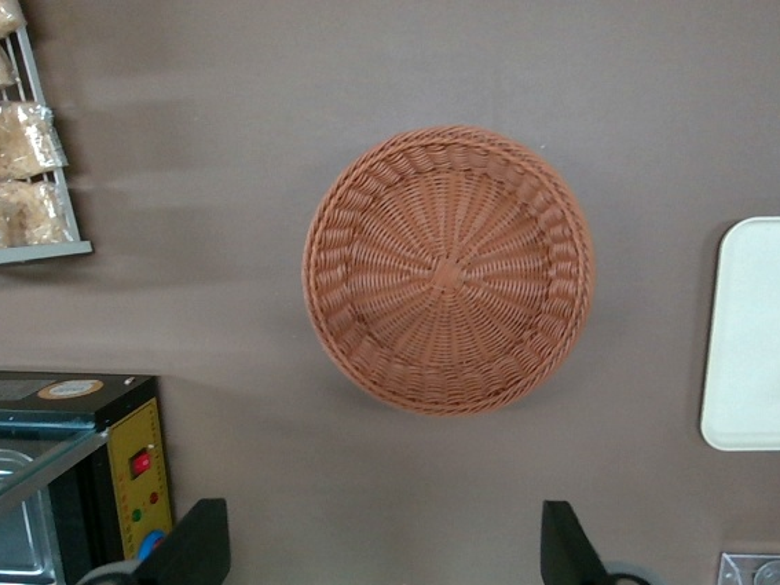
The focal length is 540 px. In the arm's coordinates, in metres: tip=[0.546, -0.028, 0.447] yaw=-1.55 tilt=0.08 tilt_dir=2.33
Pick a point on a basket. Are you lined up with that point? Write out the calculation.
Basket: at (447, 262)
Going straight down, the gripper lands at: (439, 298)
Gap right in the picture ~ 0.010 m
Gap up in the picture ~ 0.040 m
Picture right, in the arm's axes = (cos(yaw), sin(yaw)) = (cos(-1.55), sin(-1.55)) = (0.021, -1.000)
Picture up, in the arm's axes = (-sin(yaw), cos(yaw)) = (1.000, 0.021)
Move = gap right * picture right + gap up * picture up = 0.010 * (0.021, -1.000) + 0.040 * (1.000, 0.021) = (0.040, -0.009) m
Goal = tip + move = (0.546, -0.028) + (0.040, -0.009) = (0.586, -0.037) m
Length of the move = sqrt(0.040**2 + (-0.009)**2) = 0.041 m
Lined up (within 0.02 m)? 0.041 >= 0.02, so no
